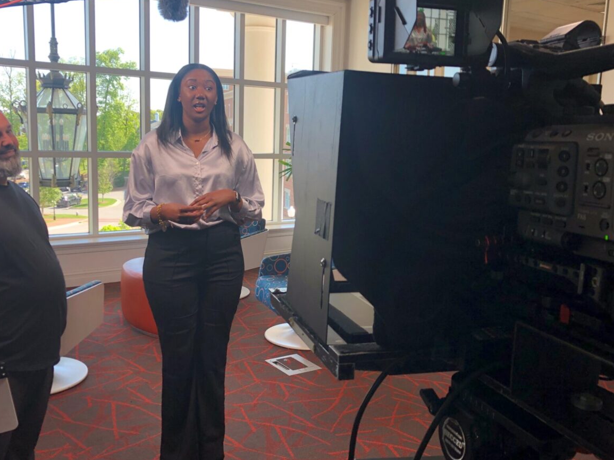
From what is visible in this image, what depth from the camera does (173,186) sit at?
79.1 inches

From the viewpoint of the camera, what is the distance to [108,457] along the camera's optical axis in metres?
2.32

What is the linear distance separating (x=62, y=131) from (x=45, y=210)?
2.25ft

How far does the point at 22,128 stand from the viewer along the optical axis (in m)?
4.71

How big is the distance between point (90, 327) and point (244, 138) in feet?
11.5

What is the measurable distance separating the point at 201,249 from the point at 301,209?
1.03 metres

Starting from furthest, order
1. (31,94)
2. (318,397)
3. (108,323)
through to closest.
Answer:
(31,94) > (108,323) > (318,397)

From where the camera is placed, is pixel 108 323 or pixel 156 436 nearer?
pixel 156 436

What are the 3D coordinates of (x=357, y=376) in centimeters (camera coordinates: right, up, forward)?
(28, -81, 321)

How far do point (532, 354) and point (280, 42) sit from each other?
18.7ft

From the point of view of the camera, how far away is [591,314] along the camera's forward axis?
0.73 m

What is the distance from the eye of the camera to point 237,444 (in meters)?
2.46

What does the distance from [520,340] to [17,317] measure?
1408 mm

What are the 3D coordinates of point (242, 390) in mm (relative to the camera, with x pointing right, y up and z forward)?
(-331, -823, 2992)

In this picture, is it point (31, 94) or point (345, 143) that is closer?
point (345, 143)

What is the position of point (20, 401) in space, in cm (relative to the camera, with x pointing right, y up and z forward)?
(-85, -51, 171)

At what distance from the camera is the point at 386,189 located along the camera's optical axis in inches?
33.1

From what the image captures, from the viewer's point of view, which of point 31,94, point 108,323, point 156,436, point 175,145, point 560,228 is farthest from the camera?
point 31,94

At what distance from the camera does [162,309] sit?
195 cm

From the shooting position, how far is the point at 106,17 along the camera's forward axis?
4.96 meters

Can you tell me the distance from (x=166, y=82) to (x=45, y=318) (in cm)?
405

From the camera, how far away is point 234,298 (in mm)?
2037

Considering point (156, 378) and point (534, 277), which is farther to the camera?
point (156, 378)
